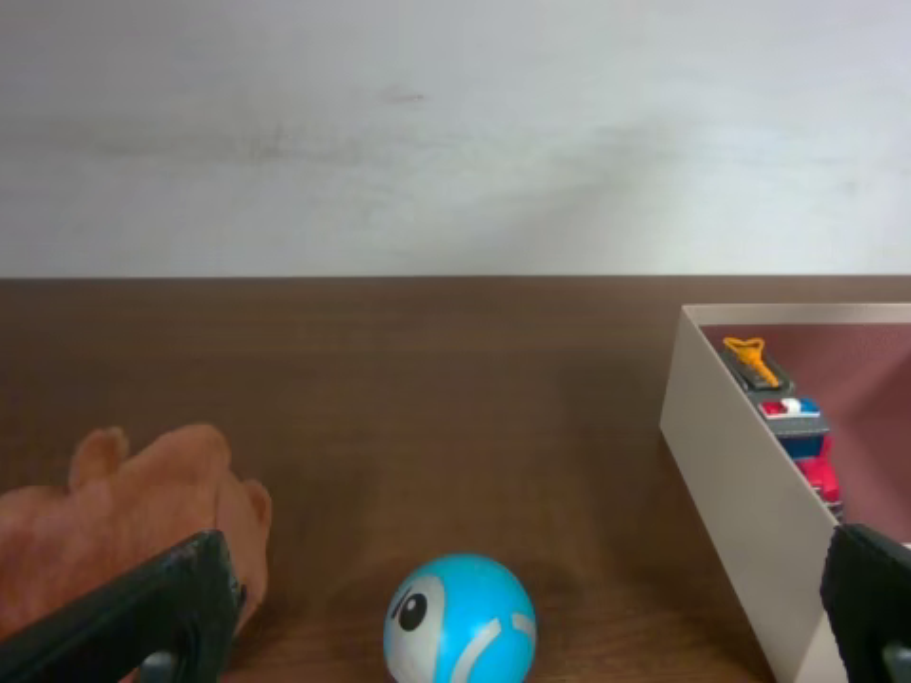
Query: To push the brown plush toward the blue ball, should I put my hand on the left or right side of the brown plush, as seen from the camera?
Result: left
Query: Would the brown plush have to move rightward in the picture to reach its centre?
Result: yes
